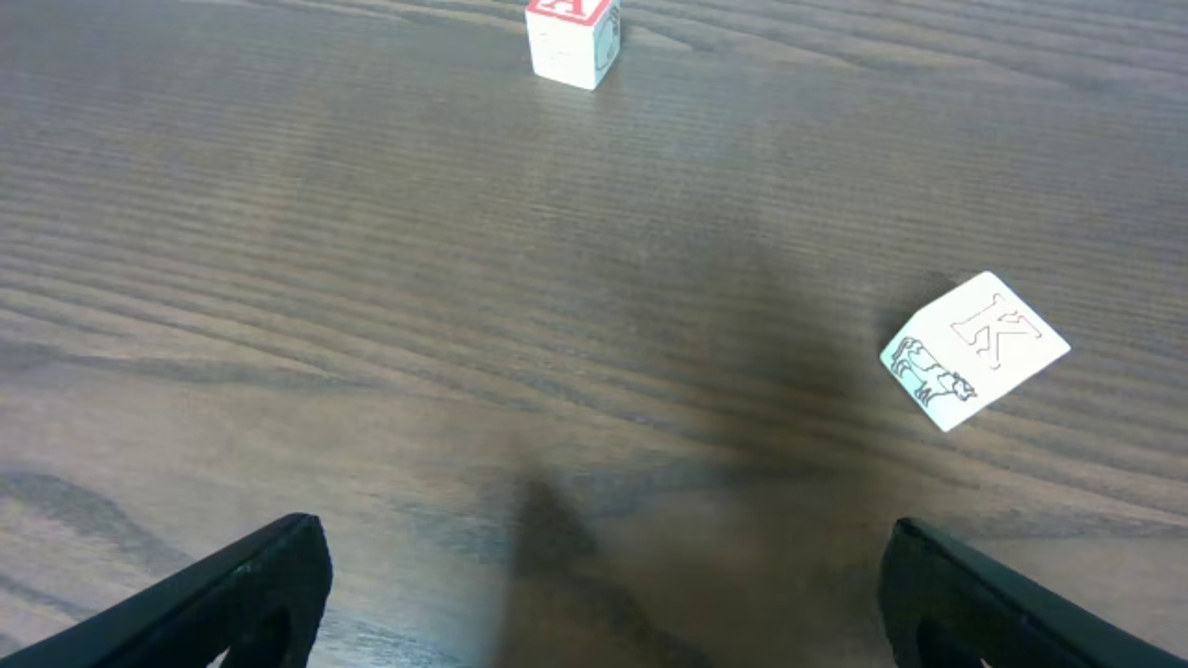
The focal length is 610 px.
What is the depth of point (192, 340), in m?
0.207
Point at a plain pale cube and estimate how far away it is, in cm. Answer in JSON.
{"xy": [576, 34], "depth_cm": 23.8}
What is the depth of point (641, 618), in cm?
16.4
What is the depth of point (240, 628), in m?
0.074
